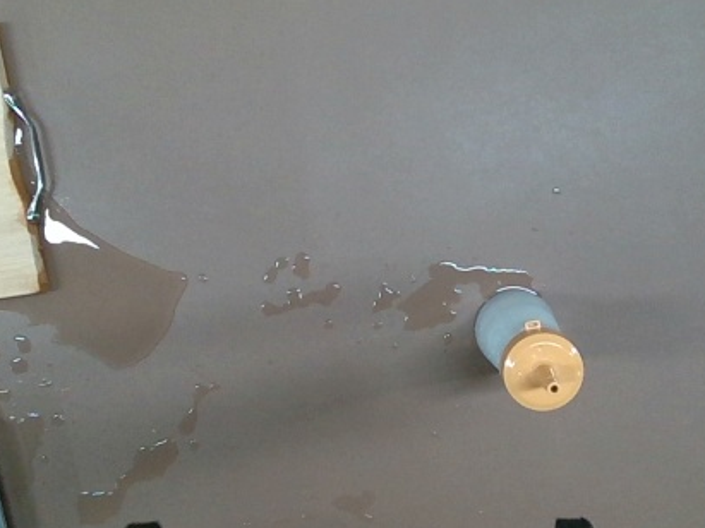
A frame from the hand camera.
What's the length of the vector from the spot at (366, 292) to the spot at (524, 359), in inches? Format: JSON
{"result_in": 8.0}
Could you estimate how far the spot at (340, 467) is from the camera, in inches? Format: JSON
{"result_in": 24.2}
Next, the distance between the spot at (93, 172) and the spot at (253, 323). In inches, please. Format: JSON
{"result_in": 7.7}
